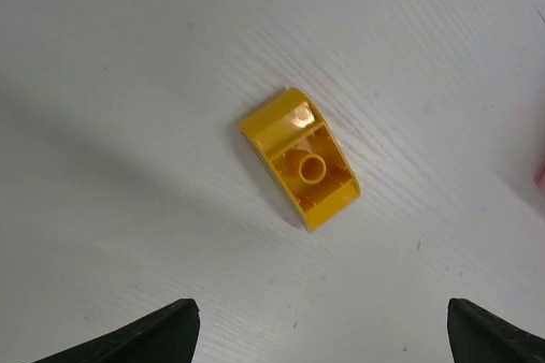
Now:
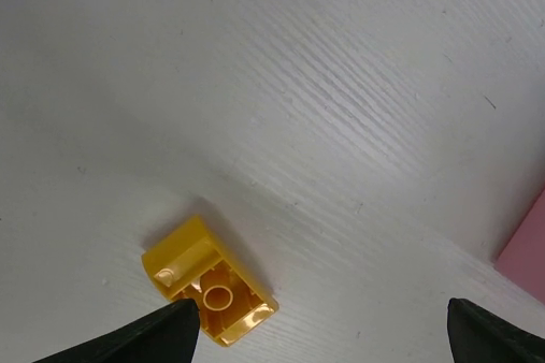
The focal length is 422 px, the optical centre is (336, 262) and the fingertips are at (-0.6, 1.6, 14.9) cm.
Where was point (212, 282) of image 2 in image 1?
[308, 151]
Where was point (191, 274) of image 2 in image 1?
[292, 137]
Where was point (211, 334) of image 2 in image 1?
[302, 208]
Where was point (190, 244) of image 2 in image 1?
[290, 108]
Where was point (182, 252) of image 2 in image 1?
[282, 116]
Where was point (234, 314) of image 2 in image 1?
[326, 188]
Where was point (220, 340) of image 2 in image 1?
[306, 222]
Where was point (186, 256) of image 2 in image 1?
[286, 120]
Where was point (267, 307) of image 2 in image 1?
[353, 187]
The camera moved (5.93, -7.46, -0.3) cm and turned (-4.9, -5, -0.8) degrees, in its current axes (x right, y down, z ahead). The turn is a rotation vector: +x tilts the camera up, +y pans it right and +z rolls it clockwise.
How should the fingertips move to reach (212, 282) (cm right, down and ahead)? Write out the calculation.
In image 1: (308, 151)
Lens distortion: small
Corrected for the turn = (308, 151) rotated by (4.9, 5, 0.8) degrees = (346, 112)
Disparity in y = 112 - 282 = -170 px
Pixels from centre = 112 - 262 = -150 px
Depth = (focal length * move down - pixels from centre * move ahead) / disparity = (422 * (-7.46) - (-150) * (-0.3)) / (-170) = (-3148.12 - 45) / (-170) = -3193.12 / (-170) = 18.8 cm
Right of the camera = (x - centre x) * depth / focal length = (212 - 336) * 18.8 / 422 = -5.5 cm
Down from the camera = (y - centre y) * depth / focal length = (282 - 262) * 18.8 / 422 = 0.9 cm
From the fingertips = (right, down, depth) - fingertips = (-5.5, 0.9, 18.8) - (-0.6, 1.6, 14.9) = (-4.9, -0.7, 3.9) cm
Would the fingertips close on that exact spot? no
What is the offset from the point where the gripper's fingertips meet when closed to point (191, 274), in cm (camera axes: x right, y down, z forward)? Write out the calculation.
In image 1: (292, 137)
Lens distortion: small
Corrected for the turn = (292, 137) rotated by (4.9, 5, 0.8) degrees = (330, 97)
Disparity in y = 97 - 274 = -177 px
Pixels from centre = 97 - 262 = -165 px
Depth = (focal length * move down - pixels from centre * move ahead) / disparity = (422 * (-7.46) - (-165) * (-0.3)) / (-177) = (-3148.12 - 49.5) / (-177) = -3197.62 / (-177) = 18.1 cm
Right of the camera = (x - centre x) * depth / focal length = (191 - 336) * 18.1 / 422 = -6.2 cm
Down from the camera = (y - centre y) * depth / focal length = (274 - 262) * 18.1 / 422 = 0.5 cm
From the fingertips = (right, down, depth) - fingertips = (-6.2, 0.5, 18.1) - (-0.6, 1.6, 14.9) = (-5.6, -1.1, 3.2) cm
Would the fingertips close on that exact spot? no
